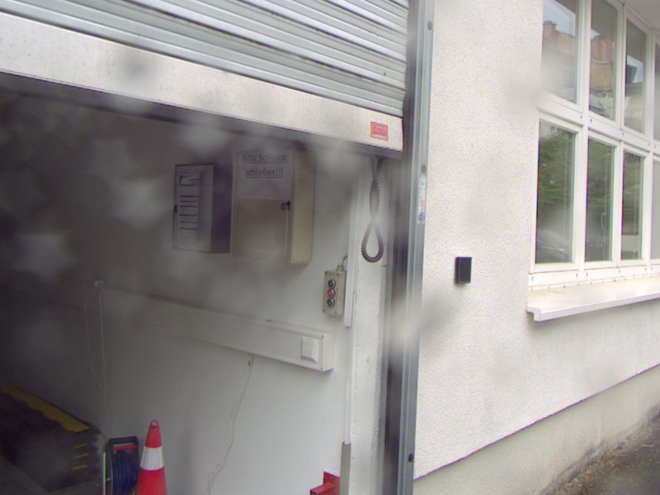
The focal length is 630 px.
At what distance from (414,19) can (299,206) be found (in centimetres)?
77

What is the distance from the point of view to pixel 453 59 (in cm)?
242

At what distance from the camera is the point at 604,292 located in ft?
13.8

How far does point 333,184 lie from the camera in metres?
2.37

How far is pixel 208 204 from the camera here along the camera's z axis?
2652 millimetres

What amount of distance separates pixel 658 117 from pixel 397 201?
5.43 metres

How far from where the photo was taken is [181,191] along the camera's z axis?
2733mm

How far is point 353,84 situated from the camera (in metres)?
2.03

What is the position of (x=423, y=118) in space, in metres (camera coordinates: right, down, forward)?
(0.34, -0.46, 2.32)

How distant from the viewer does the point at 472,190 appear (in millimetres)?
2588

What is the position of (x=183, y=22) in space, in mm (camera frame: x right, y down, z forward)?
(-360, -532, 1502)

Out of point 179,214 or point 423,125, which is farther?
point 179,214

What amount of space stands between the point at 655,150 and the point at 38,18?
237 inches

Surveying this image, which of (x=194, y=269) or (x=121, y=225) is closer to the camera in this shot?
(x=194, y=269)

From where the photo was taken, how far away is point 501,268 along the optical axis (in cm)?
285

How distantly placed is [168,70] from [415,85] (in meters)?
1.16

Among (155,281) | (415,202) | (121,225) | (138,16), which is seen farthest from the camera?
(121,225)

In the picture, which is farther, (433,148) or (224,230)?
(224,230)

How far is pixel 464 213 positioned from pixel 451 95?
467mm

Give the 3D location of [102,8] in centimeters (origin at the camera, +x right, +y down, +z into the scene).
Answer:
(-43, -44, 115)

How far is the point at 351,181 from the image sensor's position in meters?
2.31

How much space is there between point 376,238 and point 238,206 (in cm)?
58

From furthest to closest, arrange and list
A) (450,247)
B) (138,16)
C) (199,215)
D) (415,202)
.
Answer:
(199,215) → (450,247) → (415,202) → (138,16)
